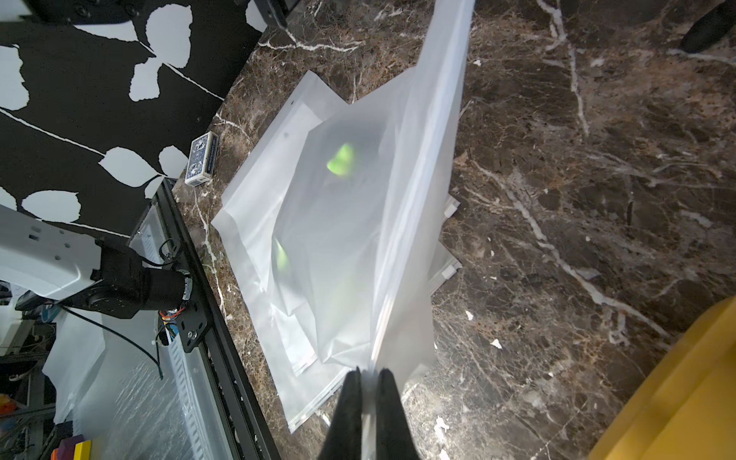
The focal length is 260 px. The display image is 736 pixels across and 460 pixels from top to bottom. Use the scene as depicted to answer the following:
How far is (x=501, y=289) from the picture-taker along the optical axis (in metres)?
0.216

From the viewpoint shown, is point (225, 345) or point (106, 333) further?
point (106, 333)

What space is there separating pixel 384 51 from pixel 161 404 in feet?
1.966

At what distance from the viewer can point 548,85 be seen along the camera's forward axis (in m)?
0.231

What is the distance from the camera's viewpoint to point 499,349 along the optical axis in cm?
20.7

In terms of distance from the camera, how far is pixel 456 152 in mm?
260

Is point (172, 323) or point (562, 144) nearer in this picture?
point (562, 144)

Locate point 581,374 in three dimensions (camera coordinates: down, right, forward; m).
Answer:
(0.090, 0.153, 0.180)

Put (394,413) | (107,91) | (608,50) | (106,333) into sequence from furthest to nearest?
(106,333) → (107,91) → (608,50) → (394,413)

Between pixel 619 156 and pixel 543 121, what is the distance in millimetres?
61

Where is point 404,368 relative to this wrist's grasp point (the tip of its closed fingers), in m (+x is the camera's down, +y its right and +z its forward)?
(0.000, 0.016, 0.010)

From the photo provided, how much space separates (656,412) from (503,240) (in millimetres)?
129

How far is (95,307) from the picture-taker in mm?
322

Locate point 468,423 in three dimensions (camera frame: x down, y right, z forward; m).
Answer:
(0.140, 0.084, 0.207)

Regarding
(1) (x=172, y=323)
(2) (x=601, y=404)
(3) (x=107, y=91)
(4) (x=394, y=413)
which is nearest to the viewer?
(4) (x=394, y=413)

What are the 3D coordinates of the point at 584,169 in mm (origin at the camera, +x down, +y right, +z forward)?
(-50, 175, 205)

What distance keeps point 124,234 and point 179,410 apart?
1.456ft

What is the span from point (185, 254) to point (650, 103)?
612mm

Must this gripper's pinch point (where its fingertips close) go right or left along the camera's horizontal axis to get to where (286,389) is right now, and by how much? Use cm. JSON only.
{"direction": "left", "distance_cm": 9.0}

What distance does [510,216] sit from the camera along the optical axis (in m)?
0.224

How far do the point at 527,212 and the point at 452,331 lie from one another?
114mm

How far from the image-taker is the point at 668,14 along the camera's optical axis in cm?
19.9

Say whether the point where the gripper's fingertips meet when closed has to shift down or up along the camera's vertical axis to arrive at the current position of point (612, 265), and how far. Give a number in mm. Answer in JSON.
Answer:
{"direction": "up", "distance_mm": 31}

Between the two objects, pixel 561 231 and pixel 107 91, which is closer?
pixel 561 231

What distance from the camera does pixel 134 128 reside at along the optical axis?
51.7cm

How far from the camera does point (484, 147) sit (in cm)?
24.8

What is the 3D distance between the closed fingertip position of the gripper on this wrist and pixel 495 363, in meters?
0.159
